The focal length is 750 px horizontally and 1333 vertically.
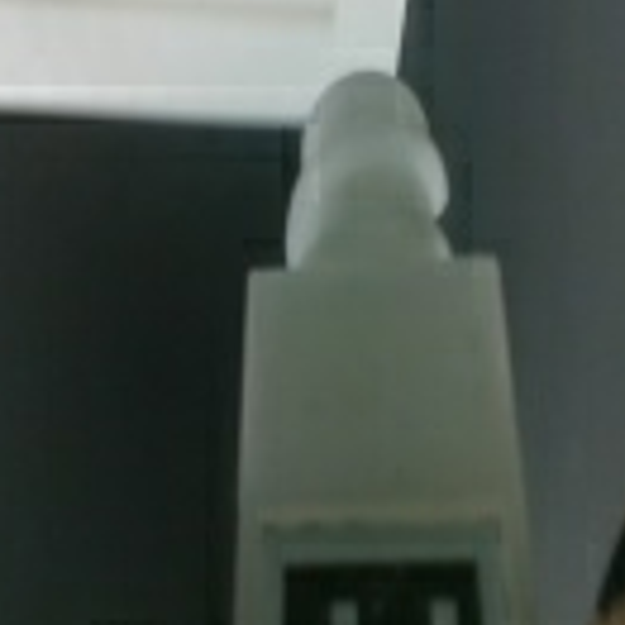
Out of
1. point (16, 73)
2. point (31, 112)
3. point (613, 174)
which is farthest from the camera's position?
point (613, 174)

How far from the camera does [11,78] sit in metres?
0.210

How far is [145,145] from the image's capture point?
26.0cm

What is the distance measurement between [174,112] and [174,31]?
0.050 feet

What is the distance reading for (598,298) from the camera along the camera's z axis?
12.14 inches

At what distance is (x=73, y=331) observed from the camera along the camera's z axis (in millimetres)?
289

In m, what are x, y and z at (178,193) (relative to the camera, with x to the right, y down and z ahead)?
(-0.048, -0.024, 0.269)

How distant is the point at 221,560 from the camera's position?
354 mm

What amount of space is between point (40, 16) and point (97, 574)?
0.605ft

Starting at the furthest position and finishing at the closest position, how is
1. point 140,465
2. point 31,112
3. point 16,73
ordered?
point 140,465
point 31,112
point 16,73

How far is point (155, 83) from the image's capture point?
21.5 cm

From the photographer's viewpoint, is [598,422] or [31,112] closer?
[31,112]

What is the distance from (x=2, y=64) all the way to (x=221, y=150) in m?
0.077

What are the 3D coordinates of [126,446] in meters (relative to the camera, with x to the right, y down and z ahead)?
(-0.077, 0.031, 0.316)

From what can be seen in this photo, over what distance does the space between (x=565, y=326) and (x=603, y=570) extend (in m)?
0.112

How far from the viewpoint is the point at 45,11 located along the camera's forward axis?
204 millimetres

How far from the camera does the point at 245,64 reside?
21.6 cm

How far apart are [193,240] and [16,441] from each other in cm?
9.3

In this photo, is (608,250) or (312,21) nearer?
(312,21)

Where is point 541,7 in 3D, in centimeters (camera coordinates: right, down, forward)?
(7.7, -5.8, 25.0)

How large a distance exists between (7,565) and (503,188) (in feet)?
0.763

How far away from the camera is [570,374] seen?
32.5cm

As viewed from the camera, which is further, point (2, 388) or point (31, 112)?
point (2, 388)
